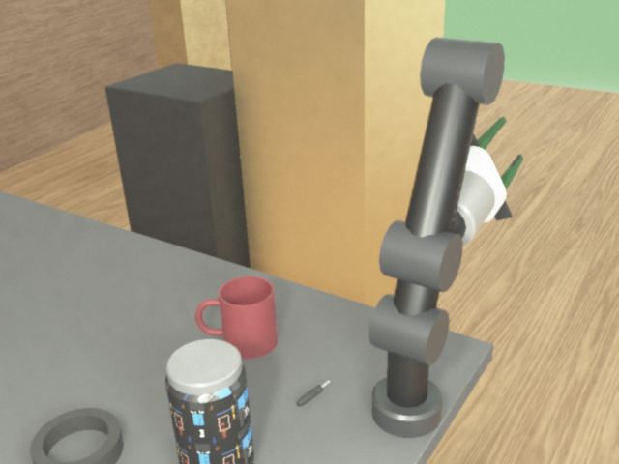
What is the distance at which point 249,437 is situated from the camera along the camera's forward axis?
765mm

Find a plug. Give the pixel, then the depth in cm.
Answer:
(311, 394), 89.0 cm

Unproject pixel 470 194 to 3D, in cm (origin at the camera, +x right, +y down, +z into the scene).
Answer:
(18.9, -4.4, 80.5)

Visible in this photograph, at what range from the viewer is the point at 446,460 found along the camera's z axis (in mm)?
1839

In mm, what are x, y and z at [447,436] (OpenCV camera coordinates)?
(385, 571, 1917)

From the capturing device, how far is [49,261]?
124.8cm

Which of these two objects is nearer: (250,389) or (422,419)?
(422,419)

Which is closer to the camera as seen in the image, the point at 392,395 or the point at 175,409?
the point at 175,409

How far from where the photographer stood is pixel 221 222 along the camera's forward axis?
2.063 metres

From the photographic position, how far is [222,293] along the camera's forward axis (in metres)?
0.982

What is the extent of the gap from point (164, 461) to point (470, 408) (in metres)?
1.386

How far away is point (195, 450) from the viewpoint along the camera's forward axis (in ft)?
2.410

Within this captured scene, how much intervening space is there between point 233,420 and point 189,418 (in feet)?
0.156

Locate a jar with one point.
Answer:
(209,404)

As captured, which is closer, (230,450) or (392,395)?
(230,450)

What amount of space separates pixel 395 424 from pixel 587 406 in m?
1.407

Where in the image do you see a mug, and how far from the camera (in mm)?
[245,320], 945 mm

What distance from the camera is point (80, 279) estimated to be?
118.6cm

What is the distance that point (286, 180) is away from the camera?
6.406 feet

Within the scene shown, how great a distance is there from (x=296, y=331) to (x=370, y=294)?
1.000 m
